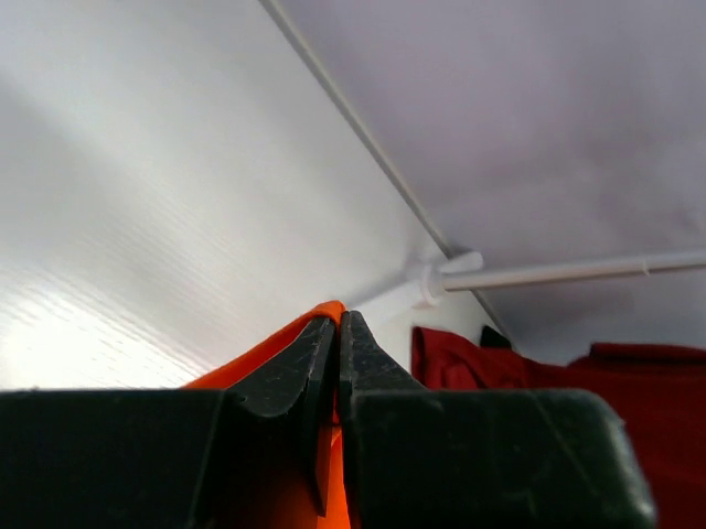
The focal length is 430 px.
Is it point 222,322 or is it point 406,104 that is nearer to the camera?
point 222,322

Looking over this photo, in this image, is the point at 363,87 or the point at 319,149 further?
the point at 363,87

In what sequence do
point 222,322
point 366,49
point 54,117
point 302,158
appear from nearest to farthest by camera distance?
point 54,117, point 222,322, point 302,158, point 366,49

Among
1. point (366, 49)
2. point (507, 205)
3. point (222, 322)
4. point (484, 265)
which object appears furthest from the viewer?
point (484, 265)

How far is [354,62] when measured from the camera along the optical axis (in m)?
0.477

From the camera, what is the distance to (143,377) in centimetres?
26.8

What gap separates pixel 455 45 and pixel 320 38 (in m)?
0.144

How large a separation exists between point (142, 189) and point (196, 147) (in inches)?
2.40

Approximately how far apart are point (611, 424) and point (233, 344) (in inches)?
12.44

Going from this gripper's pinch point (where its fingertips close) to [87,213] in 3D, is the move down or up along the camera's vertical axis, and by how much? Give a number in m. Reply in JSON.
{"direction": "up", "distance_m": 0.051}

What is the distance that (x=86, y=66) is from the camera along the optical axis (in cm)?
27.3

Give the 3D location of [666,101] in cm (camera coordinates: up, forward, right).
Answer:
(17.1, 43.2, 31.4)

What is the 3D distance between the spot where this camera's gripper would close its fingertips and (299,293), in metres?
0.246

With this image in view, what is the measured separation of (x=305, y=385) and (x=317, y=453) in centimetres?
1.9

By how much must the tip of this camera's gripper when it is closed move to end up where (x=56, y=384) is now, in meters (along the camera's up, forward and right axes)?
(-0.045, 0.081, -0.156)

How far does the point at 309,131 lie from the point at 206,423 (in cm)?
43.5

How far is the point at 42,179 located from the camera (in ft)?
0.792

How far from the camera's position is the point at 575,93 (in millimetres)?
448

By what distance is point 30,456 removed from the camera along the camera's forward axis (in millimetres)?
31

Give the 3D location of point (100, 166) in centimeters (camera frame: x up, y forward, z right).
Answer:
(6.5, 26.9, -16.0)

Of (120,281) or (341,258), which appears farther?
(341,258)

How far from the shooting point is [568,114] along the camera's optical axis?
468 millimetres

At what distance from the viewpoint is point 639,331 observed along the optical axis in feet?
2.461

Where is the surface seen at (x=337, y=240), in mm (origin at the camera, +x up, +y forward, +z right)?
(31, 449, -20)

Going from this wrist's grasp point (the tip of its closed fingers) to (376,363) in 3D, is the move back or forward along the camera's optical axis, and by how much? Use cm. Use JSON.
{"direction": "back", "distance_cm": 5.5}

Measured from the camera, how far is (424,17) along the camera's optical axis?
422 millimetres

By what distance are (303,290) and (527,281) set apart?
249 millimetres
